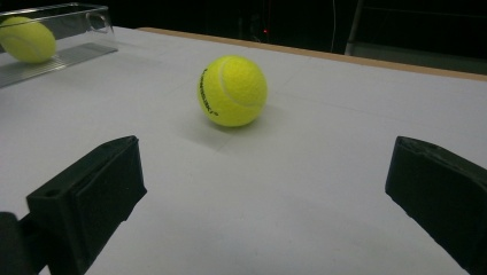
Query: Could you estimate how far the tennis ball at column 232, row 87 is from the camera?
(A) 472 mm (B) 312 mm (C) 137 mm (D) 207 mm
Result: (D)
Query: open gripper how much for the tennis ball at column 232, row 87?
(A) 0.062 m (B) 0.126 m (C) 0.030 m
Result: (A)
